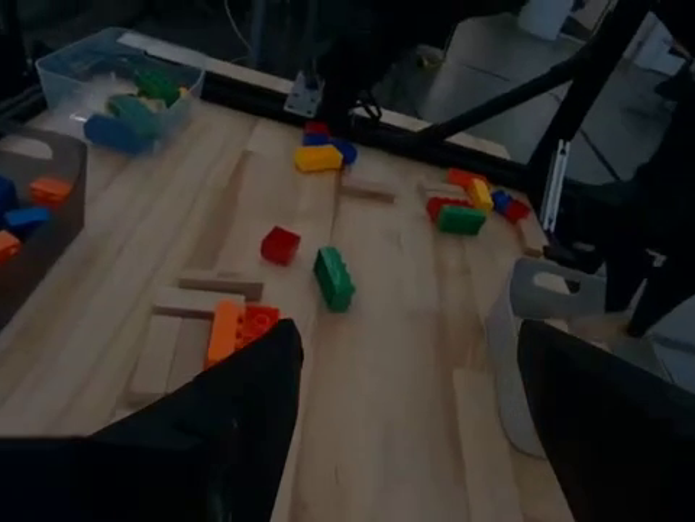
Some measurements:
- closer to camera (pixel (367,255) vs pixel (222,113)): pixel (367,255)
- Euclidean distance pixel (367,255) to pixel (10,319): 34.6 centimeters
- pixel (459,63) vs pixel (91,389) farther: pixel (459,63)
